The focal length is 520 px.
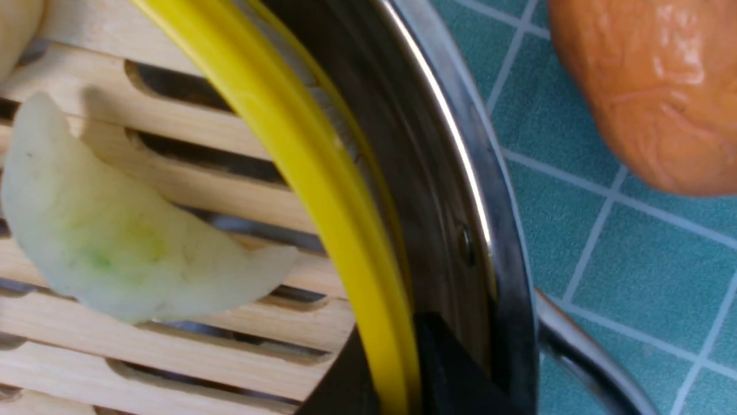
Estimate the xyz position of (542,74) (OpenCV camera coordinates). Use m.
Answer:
(0.053, -0.047, 0.172)

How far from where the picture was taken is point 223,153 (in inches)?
4.54

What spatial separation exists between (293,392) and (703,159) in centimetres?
11.6

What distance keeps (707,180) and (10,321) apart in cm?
17.7

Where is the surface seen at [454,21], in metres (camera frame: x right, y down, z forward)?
(0.024, -0.064, 0.171)

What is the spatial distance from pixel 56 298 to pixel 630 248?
168 mm

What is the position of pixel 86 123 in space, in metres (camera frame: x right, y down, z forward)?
(-0.062, -0.020, 0.111)

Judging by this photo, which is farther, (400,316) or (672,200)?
(672,200)

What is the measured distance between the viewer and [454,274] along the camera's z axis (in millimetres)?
113

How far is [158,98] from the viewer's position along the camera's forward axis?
109 mm

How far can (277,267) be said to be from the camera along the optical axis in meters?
0.115

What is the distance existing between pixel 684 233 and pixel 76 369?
0.600 ft

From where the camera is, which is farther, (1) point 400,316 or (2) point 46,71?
(2) point 46,71

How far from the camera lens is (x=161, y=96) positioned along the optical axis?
0.111 metres

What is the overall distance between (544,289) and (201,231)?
118mm

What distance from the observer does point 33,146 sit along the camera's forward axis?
0.099 meters

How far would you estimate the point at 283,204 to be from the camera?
0.373ft

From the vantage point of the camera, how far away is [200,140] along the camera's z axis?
0.364 ft

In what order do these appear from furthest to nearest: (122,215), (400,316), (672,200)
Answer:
(672,200), (122,215), (400,316)

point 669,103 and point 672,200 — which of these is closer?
point 669,103

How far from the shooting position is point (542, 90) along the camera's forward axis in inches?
6.78

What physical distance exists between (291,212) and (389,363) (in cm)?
4.6

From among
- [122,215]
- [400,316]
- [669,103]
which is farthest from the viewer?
[669,103]
